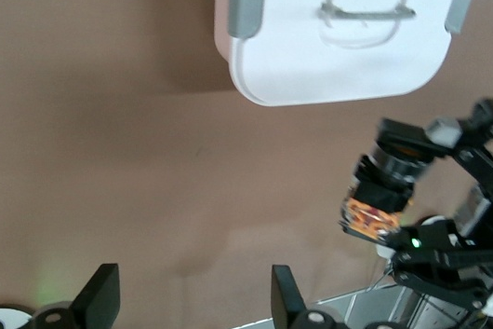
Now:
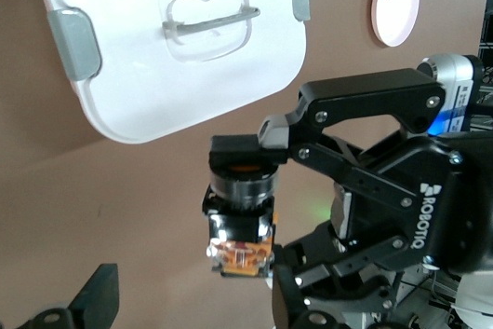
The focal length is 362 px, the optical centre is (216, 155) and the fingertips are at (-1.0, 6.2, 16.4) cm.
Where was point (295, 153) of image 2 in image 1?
[457, 152]
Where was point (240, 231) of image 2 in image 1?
[378, 200]
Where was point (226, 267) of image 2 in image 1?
[351, 225]
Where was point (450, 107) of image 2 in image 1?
out of view
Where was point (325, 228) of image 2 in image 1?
[443, 223]
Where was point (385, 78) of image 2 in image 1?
out of view
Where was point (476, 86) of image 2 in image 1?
out of view
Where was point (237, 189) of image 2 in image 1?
[393, 165]
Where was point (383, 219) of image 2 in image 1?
out of view
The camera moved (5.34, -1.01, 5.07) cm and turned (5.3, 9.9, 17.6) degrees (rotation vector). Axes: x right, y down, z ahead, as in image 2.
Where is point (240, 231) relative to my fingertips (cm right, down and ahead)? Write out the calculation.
Match in image 1: (378, 200)
Lens distortion: small
With the camera's turn undone = (378, 200) rotated by (-5.3, -9.9, -17.6) degrees = (320, 191)
Disparity in x = 320 − 240 = 80 px
Pixels from centre = 320 − 216 = 104 px
Depth = (focal length × move right − pixels from centre × move ahead) / disparity = (362 × 5.34 − 104 × 5.07) / 80 = (1933.08 − 527.28) / 80 = 1405.8 / 80 = 17.6 cm
Right of the camera = (x − centre x) × depth / focal length = (240 − 216) × 17.6 / 362 = 1.2 cm
Down from the camera = (y − centre y) × depth / focal length = (231 − 155) × 17.6 / 362 = 3.7 cm
Offset = (right, down, depth) − fingertips = (1.2, 3.7, 17.6) − (-1.0, 6.2, 16.4) = (2.2, -2.5, 1.2) cm
Would the fingertips close on that exact spot? no
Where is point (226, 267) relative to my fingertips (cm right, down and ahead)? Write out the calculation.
Match in image 1: (351, 225)
Lens distortion: small
With the camera's turn undone = (351, 225) rotated by (-5.3, -9.9, -17.6) degrees = (305, 222)
Disparity in x = 305 − 226 = 79 px
Pixels from centre = 305 − 216 = 89 px
Depth = (focal length × move right − pixels from centre × move ahead) / disparity = (362 × 5.34 − 89 × 5.07) / 79 = (1933.08 − 451.23) / 79 = 1481.85 / 79 = 18.8 cm
Right of the camera = (x − centre x) × depth / focal length = (226 − 216) × 18.8 / 362 = 0.5 cm
Down from the camera = (y − centre y) × depth / focal length = (267 − 155) × 18.8 / 362 = 5.8 cm
Offset = (right, down, depth) − fingertips = (0.5, 5.8, 18.8) − (-1.0, 6.2, 16.4) = (1.5, -0.4, 2.4) cm
Would the fingertips close on that exact spot? no
